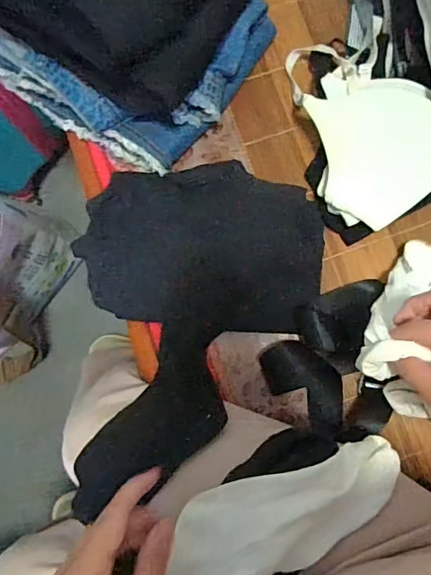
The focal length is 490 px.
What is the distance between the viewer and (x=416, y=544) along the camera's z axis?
1.365 feet

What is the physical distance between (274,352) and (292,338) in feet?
0.09

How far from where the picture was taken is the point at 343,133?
51.6 centimetres

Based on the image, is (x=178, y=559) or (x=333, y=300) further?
(x=333, y=300)

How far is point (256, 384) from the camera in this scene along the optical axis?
55.0cm

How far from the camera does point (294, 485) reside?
0.38m

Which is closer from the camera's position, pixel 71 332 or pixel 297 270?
pixel 297 270

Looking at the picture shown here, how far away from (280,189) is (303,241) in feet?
0.22

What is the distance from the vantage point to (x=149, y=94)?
536mm

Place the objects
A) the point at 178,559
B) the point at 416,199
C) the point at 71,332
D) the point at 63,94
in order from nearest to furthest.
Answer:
the point at 178,559
the point at 416,199
the point at 63,94
the point at 71,332

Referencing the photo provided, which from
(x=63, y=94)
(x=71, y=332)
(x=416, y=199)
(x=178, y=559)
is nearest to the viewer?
(x=178, y=559)

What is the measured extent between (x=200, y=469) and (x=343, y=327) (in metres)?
0.22

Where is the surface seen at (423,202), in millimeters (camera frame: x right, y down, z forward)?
(226, -92, 509)

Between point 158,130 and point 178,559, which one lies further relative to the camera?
point 158,130

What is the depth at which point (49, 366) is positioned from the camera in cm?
109.4

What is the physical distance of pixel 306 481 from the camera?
0.38 metres

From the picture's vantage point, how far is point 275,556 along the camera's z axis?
0.37 m

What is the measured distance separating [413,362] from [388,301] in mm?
114

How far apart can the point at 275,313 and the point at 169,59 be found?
28.8cm

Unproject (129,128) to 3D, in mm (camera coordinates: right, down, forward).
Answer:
(-88, -170, 552)

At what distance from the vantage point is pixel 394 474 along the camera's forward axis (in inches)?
16.43

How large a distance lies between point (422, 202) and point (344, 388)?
0.22 meters

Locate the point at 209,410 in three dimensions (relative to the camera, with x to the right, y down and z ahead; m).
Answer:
(-0.003, 0.120, 0.484)
